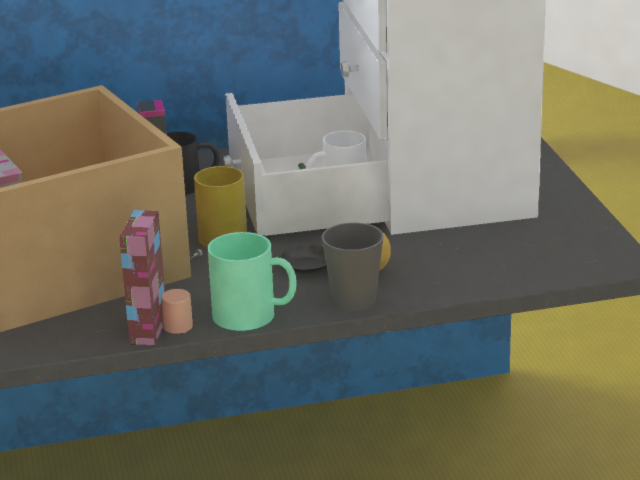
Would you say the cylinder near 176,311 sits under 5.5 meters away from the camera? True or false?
True
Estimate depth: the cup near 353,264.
From the lens, the cup near 353,264 is about 2.34 meters away.
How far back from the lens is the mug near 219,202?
From where the picture was taken, the mug near 219,202 is about 2.54 meters away.
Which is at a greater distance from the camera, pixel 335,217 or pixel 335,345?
Out of pixel 335,217 and pixel 335,345, the one further from the camera is pixel 335,345.
